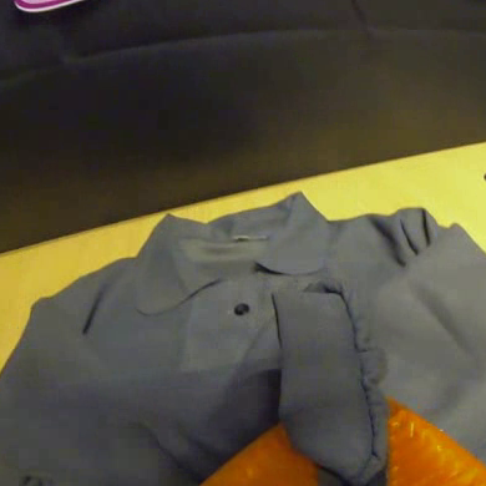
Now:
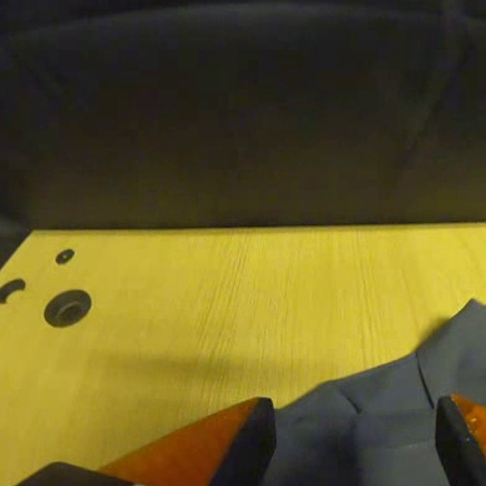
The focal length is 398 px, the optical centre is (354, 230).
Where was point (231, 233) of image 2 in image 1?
[22, 249]
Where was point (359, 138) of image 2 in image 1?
[56, 157]
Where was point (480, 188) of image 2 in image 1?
[159, 172]
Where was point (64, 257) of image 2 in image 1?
out of view
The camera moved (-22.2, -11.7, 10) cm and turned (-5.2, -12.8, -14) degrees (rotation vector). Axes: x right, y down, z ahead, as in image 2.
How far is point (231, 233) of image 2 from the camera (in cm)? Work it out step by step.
Same point in image 1: (22, 249)
Lens distortion: too large to triangulate
Depth: about 39.9 cm
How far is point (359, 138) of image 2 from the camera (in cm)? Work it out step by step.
Same point in image 1: (56, 157)
Lens distortion: too large to triangulate
Depth: about 30.3 cm
